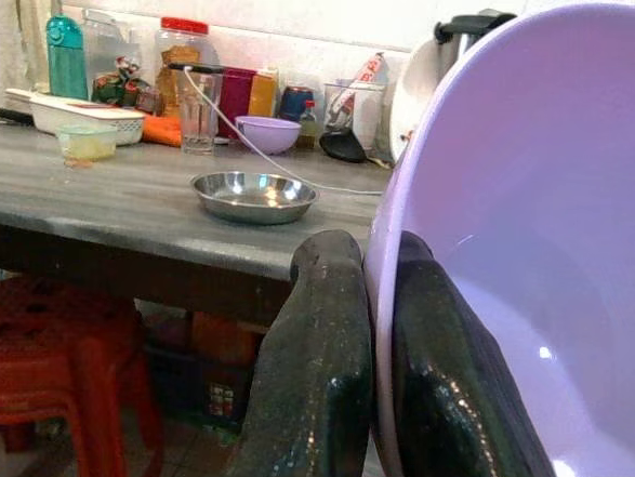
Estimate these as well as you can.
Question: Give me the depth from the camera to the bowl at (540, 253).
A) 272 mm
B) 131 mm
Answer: B)

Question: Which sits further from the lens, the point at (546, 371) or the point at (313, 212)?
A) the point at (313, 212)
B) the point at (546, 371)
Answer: A)

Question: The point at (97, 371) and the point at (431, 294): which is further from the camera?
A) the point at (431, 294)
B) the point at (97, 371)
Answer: B)

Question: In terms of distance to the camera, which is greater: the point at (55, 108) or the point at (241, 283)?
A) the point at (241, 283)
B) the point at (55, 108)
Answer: B)

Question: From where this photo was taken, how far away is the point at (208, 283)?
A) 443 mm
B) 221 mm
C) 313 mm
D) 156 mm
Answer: A)

